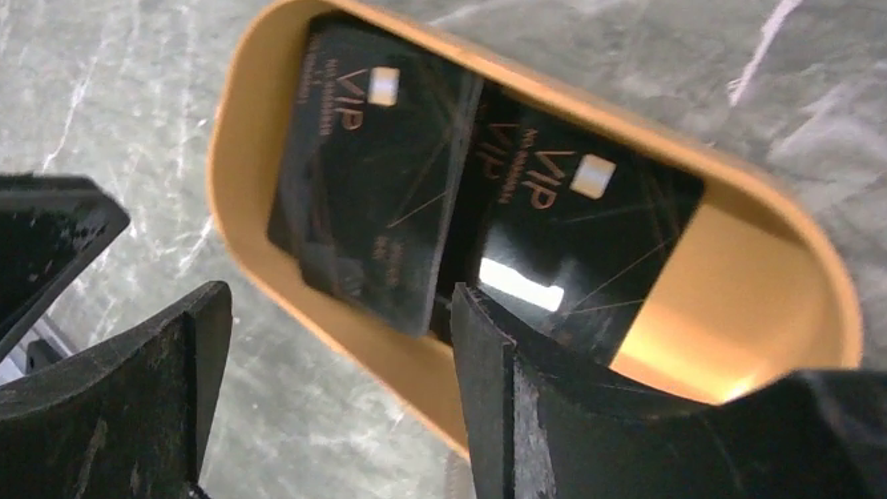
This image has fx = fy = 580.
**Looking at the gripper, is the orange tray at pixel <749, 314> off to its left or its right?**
Right.

